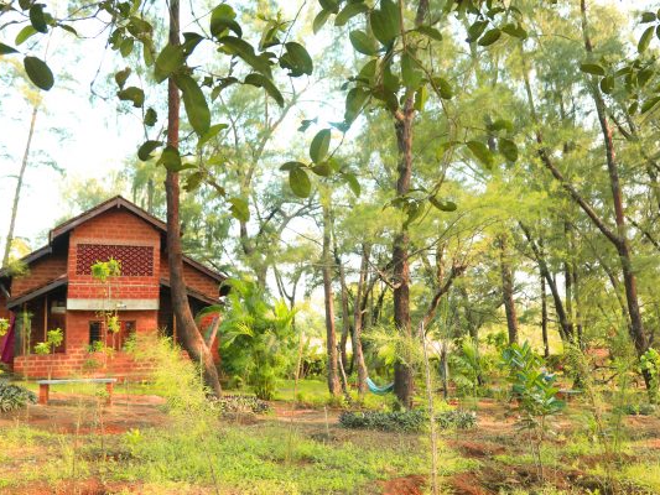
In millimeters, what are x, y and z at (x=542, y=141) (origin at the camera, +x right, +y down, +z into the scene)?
(4166, -2070, 11300)

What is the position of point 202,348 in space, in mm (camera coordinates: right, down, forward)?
(-2116, 1676, 9717)

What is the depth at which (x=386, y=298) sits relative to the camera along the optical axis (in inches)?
933

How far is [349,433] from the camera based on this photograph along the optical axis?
7516mm

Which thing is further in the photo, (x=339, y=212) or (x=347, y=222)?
(x=339, y=212)

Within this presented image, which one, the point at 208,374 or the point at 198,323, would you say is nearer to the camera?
the point at 208,374

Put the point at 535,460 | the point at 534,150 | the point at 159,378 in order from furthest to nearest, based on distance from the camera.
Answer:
the point at 534,150
the point at 535,460
the point at 159,378

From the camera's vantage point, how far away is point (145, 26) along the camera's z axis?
126 centimetres

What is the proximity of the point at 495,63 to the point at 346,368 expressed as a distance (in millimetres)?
11843

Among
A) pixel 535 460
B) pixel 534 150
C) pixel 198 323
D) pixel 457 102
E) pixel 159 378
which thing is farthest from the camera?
pixel 198 323

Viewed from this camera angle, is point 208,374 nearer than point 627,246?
Yes

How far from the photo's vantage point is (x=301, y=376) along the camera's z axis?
1926 cm

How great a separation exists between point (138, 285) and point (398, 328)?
26.2ft

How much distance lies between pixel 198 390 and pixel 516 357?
3.04m

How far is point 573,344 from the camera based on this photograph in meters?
5.17

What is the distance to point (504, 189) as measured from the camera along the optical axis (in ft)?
27.0

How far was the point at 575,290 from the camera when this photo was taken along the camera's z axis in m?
14.9

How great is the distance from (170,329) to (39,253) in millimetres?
3715

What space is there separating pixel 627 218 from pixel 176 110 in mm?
12227

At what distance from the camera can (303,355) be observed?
13.8 metres

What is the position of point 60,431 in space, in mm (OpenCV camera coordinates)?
(-3285, 2239, 7159)

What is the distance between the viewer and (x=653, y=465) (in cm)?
511

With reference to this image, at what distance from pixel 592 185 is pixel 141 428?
1090 centimetres
